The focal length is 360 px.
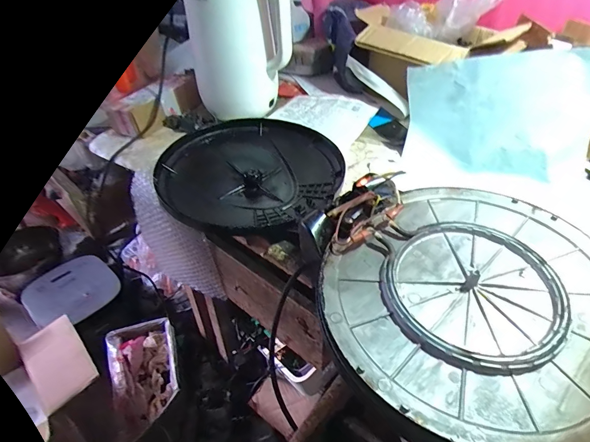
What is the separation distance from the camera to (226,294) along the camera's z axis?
641 mm

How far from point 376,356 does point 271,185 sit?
0.333 meters

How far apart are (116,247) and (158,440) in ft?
2.000

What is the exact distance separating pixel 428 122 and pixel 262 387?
763 mm

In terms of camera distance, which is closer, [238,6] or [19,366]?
[238,6]

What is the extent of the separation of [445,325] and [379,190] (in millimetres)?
170

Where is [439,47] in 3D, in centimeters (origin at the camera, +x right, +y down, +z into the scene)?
(25.2, -30.2, 62.7)

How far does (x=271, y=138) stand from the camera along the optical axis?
24.44 inches

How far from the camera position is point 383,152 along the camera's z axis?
64.8 cm

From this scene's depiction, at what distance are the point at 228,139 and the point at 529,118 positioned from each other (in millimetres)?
462

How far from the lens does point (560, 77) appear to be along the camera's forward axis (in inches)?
18.49

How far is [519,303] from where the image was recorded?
12.66 inches

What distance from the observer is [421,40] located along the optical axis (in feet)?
2.113

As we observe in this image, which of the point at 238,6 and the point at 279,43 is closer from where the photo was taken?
the point at 238,6

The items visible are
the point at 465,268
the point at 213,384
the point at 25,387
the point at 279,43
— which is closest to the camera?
the point at 465,268

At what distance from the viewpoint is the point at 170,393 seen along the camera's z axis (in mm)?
968

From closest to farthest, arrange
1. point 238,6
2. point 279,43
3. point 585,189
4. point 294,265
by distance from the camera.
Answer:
1. point 294,265
2. point 585,189
3. point 238,6
4. point 279,43

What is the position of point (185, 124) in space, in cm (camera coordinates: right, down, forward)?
(-20.8, -18.4, 68.5)

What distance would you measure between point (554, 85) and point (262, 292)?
495 millimetres

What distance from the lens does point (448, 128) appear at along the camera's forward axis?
57.3 centimetres

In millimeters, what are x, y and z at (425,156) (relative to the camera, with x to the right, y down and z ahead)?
(218, -108, 602)

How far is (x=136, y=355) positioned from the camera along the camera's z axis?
1.009 metres

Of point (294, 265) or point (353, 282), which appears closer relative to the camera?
point (353, 282)
